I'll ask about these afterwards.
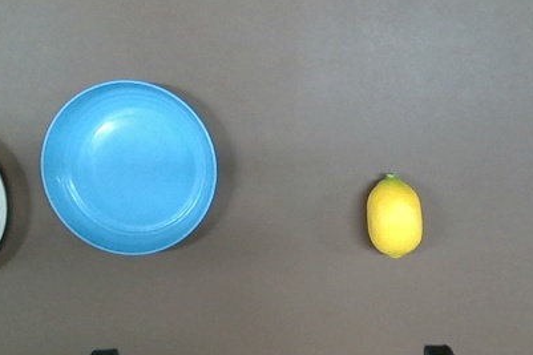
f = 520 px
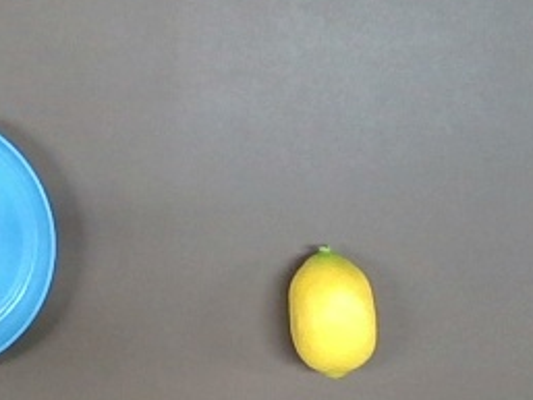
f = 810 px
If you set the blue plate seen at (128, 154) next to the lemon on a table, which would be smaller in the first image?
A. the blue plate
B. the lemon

B. the lemon

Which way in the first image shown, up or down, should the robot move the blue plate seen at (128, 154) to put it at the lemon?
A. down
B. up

A. down

